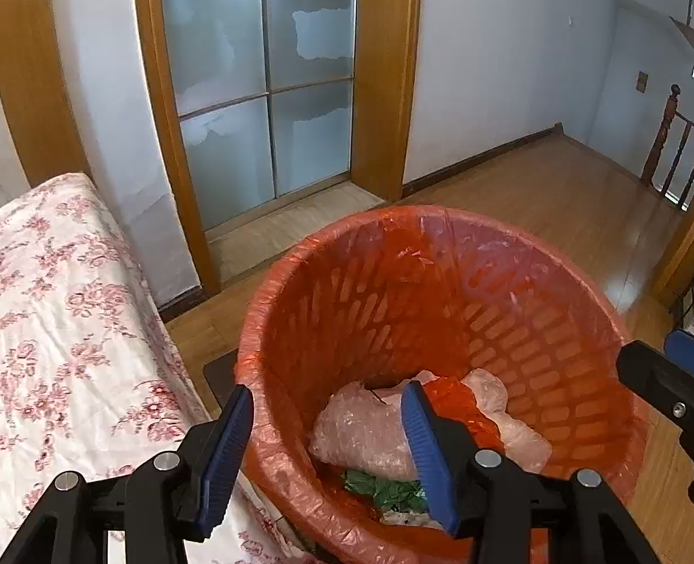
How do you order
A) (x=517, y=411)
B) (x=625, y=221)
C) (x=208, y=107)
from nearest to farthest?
(x=517, y=411), (x=208, y=107), (x=625, y=221)

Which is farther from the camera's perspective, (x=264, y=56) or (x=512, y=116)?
(x=512, y=116)

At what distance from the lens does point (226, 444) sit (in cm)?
8.4

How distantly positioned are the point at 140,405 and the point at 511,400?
0.347 meters

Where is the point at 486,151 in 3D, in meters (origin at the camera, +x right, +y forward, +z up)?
(0.947, 2.176, 0.892)

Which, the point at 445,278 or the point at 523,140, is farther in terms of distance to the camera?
the point at 523,140

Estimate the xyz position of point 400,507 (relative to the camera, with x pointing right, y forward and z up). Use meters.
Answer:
(0.049, 0.262, -0.193)

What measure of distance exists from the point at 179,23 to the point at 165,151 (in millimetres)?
513

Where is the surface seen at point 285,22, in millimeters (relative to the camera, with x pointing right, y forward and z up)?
(-222, 1101, 1011)

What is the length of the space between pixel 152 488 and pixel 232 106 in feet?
4.567

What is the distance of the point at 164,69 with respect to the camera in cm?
68.3

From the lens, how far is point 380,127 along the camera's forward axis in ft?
5.004

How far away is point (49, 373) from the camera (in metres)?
0.160

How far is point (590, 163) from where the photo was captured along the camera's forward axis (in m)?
2.671

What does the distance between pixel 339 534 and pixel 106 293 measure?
0.702 ft

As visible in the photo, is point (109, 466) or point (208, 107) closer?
point (109, 466)

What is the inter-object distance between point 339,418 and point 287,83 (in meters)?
1.383

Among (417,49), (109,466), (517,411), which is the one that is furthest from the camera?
(417,49)

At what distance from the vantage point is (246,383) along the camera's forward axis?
0.181 metres

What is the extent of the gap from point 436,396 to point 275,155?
1388 mm

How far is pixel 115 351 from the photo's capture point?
0.177 meters

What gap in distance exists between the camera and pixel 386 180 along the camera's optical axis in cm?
168.7

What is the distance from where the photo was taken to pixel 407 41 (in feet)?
3.844
